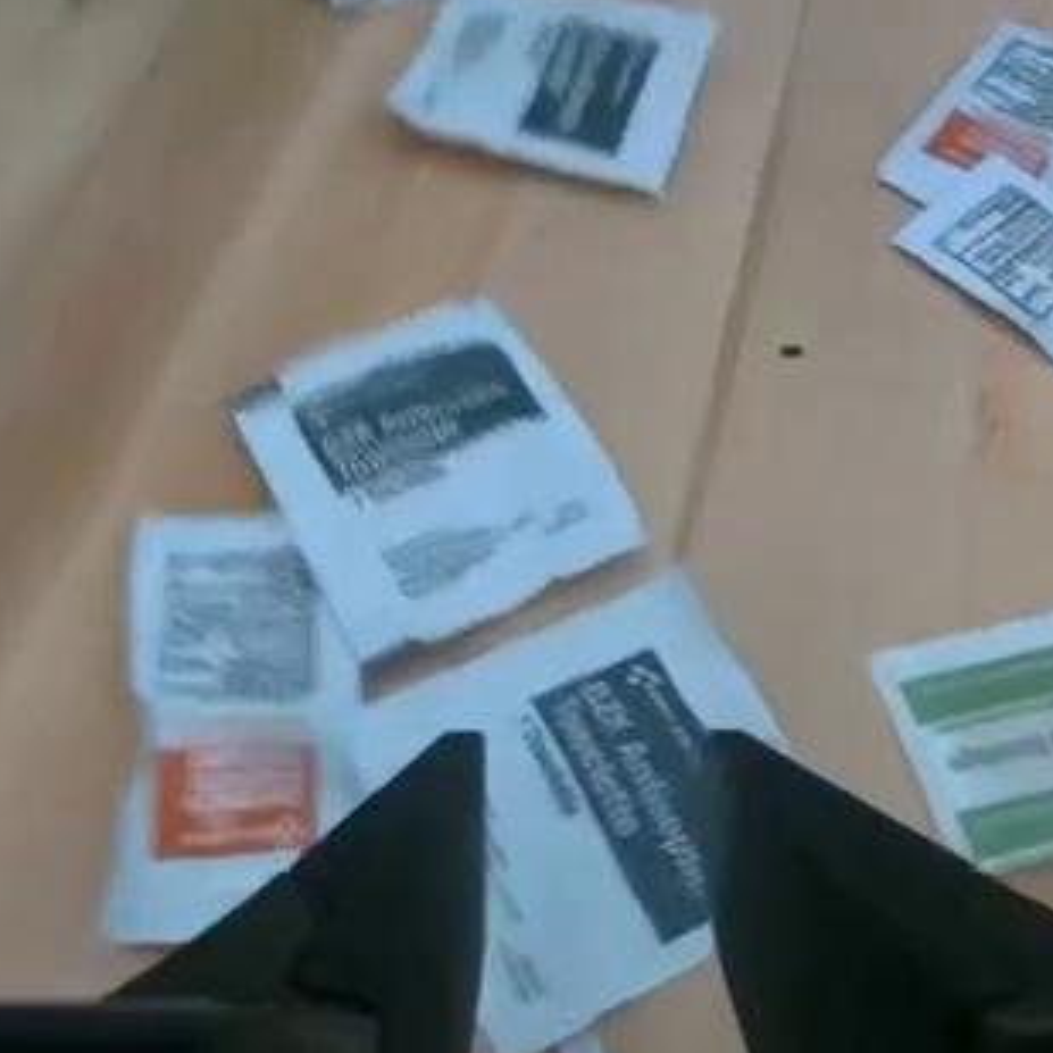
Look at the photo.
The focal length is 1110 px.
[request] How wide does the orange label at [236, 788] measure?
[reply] roughly 2.1 centimeters
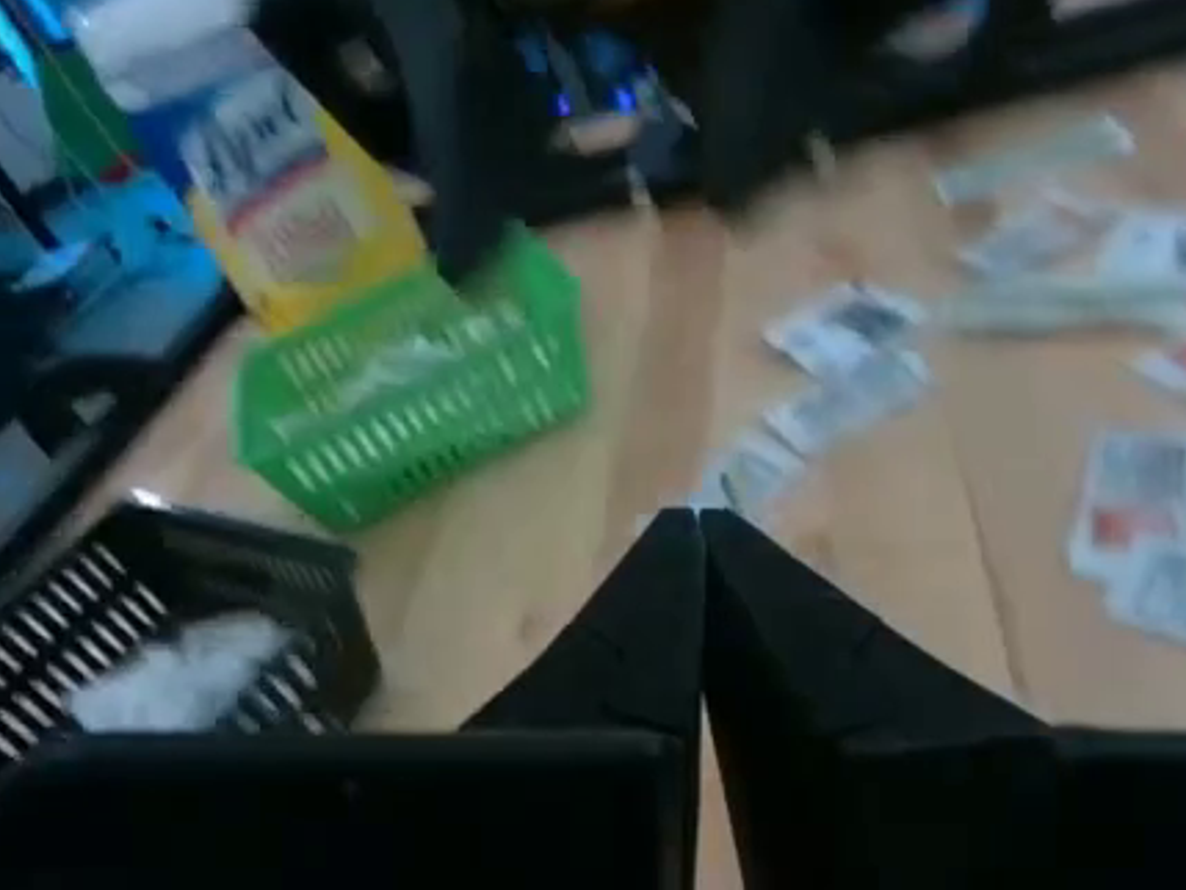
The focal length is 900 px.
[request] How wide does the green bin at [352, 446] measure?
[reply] roughly 14.2 centimeters
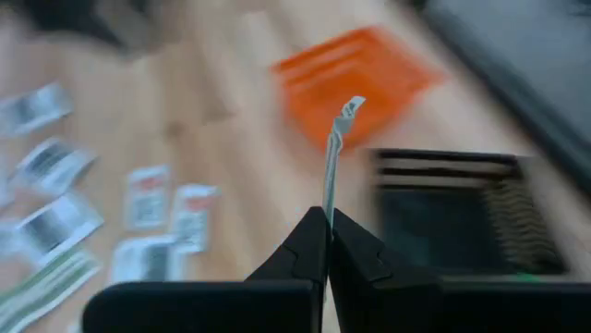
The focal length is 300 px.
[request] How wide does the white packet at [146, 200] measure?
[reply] roughly 3.8 centimeters
